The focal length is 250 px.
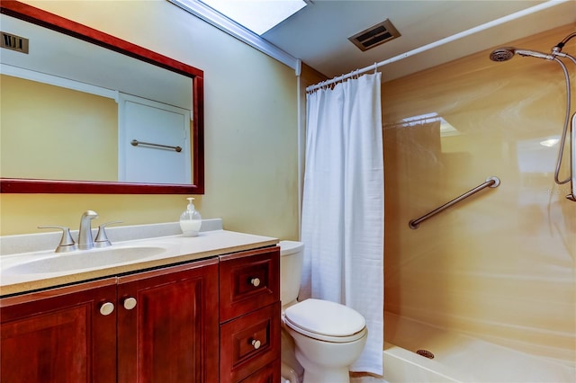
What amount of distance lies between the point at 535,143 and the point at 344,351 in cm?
184

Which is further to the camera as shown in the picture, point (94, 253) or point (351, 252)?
point (351, 252)

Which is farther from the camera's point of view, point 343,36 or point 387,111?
point 387,111

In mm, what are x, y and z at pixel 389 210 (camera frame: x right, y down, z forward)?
(933, 178, 2311)

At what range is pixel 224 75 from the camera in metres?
1.48

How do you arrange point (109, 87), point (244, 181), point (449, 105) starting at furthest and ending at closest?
point (449, 105) > point (244, 181) > point (109, 87)

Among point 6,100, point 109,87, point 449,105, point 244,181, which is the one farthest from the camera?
point 449,105

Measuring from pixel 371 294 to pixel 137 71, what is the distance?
1.74 metres

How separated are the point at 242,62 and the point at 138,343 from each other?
153 cm

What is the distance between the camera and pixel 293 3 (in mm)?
1351

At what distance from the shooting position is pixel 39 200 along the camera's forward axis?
35.8 inches

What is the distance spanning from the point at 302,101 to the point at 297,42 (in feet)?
1.36

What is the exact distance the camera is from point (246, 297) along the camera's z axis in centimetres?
93

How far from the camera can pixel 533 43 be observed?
1684mm

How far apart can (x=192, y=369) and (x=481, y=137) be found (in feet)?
7.45

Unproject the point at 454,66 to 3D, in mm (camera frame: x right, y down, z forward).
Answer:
(1300, -983, 1962)

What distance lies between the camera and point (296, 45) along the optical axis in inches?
68.3

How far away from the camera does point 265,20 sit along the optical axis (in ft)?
4.85

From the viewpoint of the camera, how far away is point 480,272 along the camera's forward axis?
6.09ft

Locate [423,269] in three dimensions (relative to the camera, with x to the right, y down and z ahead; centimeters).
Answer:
(114, 65, 211)

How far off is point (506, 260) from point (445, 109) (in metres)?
1.21

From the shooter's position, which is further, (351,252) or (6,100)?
(351,252)

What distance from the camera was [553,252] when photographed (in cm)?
163
